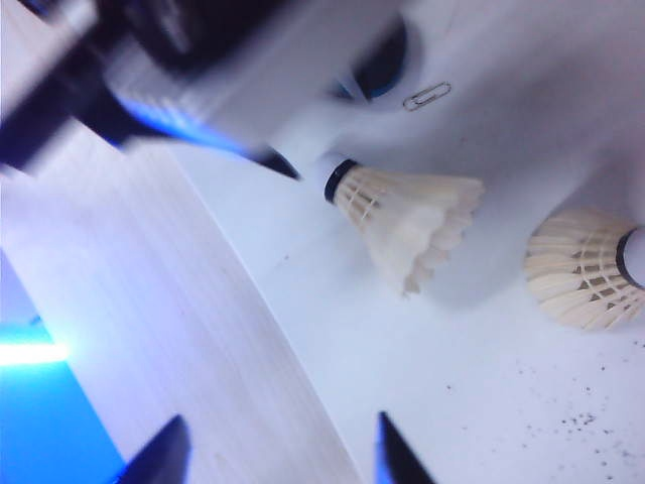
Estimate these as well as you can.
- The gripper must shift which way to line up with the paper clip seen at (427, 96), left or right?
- Right
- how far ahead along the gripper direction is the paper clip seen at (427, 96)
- 20.9 cm
